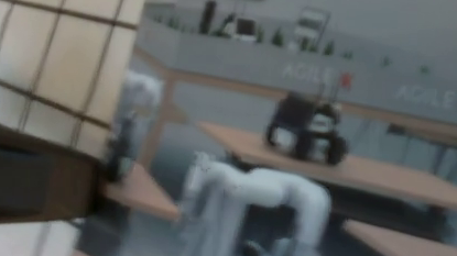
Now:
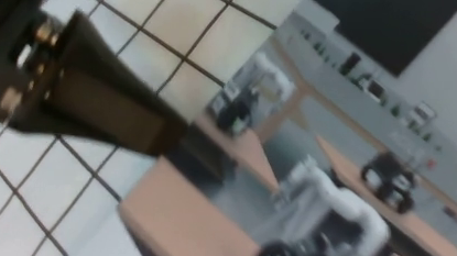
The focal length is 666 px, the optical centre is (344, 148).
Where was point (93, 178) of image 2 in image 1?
out of view
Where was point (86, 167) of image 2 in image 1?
out of view
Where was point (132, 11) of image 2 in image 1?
out of view
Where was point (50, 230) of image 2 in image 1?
out of view
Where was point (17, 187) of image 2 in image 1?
out of view
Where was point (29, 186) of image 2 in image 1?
out of view
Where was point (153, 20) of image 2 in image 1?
out of view
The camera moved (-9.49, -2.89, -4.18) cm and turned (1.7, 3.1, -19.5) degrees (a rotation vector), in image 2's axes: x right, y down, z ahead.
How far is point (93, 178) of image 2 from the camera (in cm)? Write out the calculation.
In image 1: out of view, so can't triangulate
Depth: about 37.7 cm
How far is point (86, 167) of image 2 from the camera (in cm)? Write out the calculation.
In image 1: out of view, so can't triangulate
Depth: about 38.3 cm
